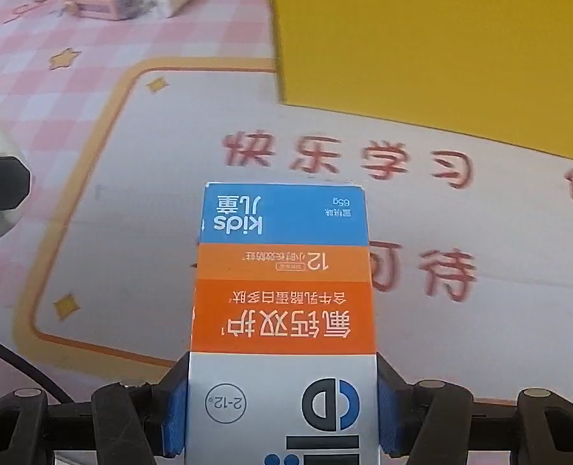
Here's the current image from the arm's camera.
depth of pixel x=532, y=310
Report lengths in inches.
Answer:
8.2 in
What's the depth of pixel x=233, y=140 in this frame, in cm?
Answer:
26.9 cm
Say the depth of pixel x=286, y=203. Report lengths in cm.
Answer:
14.0 cm
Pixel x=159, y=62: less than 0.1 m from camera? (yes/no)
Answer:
no
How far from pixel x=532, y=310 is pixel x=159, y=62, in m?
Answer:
0.277 m
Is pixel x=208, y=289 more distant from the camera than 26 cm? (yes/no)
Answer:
no
